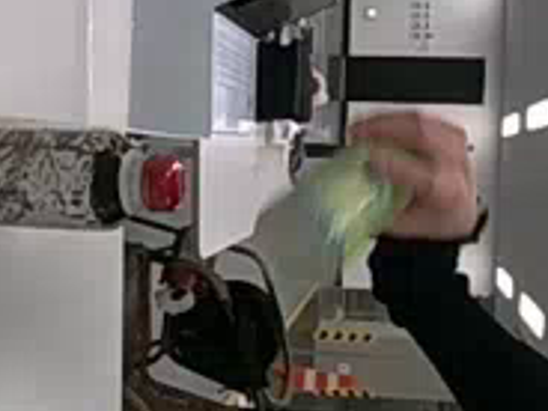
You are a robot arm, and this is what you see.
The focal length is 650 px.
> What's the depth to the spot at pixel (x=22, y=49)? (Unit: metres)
about 0.40 m
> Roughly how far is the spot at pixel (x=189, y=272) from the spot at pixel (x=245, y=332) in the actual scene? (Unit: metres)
about 0.22 m
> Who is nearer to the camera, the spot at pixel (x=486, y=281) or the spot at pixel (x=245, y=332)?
the spot at pixel (x=245, y=332)
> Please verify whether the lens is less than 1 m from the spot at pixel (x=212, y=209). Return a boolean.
false
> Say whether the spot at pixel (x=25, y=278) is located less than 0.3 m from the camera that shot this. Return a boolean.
false
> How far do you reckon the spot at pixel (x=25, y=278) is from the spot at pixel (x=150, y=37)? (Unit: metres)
about 0.27 m
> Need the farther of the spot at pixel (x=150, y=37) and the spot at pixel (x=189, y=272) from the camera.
the spot at pixel (x=189, y=272)
